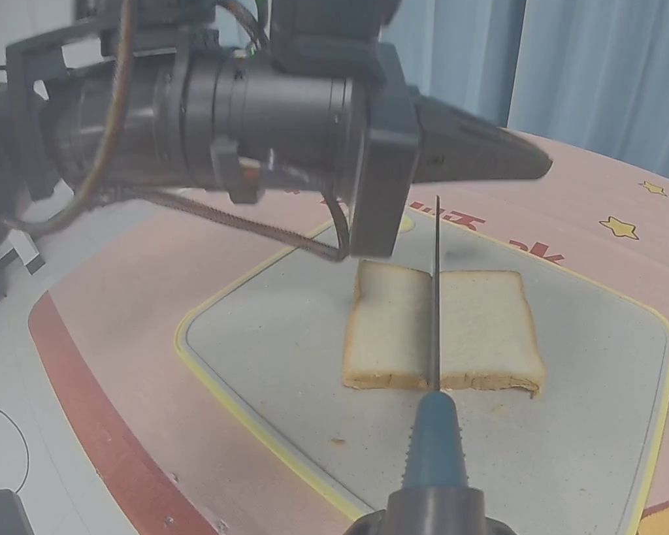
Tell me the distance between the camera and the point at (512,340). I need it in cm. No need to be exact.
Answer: 14 centimetres
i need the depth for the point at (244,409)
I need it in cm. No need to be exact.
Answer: 16 centimetres
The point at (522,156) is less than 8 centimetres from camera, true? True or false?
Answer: false
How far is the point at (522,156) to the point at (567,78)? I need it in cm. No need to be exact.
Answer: 88 centimetres
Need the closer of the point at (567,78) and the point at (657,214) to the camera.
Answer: the point at (657,214)
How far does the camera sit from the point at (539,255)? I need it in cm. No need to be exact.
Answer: 22 centimetres
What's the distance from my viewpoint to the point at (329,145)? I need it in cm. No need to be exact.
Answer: 12 centimetres
